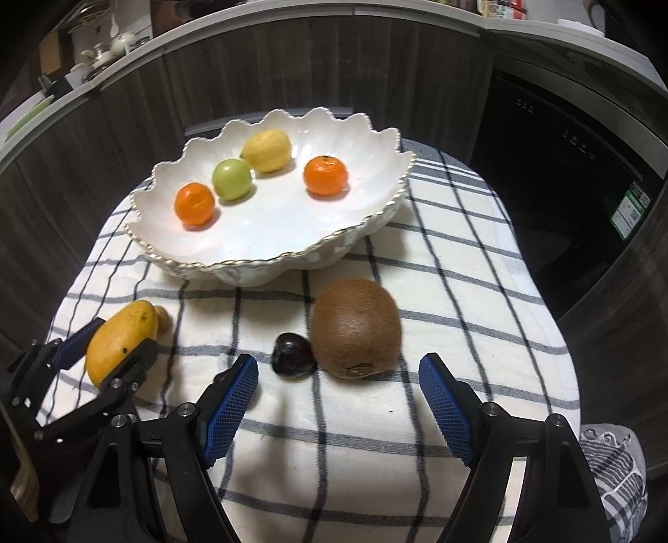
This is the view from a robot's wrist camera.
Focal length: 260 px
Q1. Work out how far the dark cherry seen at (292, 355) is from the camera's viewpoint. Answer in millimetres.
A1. 152 mm

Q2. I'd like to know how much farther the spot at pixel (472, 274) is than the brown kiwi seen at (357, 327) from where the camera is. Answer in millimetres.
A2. 76 mm

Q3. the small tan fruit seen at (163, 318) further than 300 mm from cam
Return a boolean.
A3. false

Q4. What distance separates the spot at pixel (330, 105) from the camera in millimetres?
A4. 631 mm

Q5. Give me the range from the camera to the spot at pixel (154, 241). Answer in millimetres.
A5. 183 mm

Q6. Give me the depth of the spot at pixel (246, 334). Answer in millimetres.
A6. 182 mm

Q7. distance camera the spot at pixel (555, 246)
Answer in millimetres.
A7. 366 mm

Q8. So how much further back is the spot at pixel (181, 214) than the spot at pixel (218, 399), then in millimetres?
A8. 145 mm

